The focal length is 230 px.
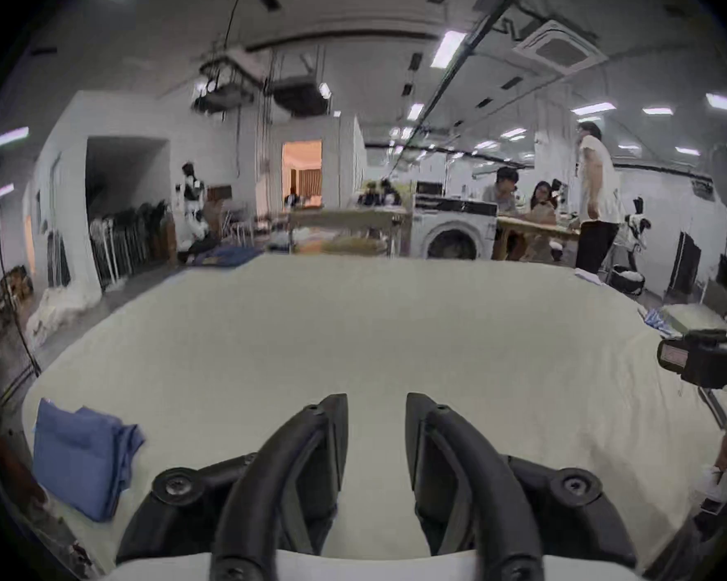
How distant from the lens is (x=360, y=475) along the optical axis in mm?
189

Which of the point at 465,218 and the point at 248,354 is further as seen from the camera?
the point at 465,218

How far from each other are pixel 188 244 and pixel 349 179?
14.116 feet

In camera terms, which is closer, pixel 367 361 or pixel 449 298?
pixel 367 361

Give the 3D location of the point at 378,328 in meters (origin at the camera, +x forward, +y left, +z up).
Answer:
(0.455, -0.029, -0.075)

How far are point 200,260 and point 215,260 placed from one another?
0.095 metres

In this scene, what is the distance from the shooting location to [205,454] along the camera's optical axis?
0.608ft

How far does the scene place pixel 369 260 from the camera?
3.115 ft

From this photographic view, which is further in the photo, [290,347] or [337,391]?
[290,347]

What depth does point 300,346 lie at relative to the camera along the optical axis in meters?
0.395

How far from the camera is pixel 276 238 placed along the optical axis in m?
3.590

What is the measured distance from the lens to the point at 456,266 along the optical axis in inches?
35.25

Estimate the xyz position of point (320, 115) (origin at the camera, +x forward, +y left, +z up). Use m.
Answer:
(5.027, 1.187, 4.663)

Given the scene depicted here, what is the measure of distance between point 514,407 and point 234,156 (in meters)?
6.772

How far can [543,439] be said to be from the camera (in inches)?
7.58

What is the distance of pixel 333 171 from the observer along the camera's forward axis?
5645 mm

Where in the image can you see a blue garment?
(84, 459)

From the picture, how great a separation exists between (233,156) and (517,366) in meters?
6.738
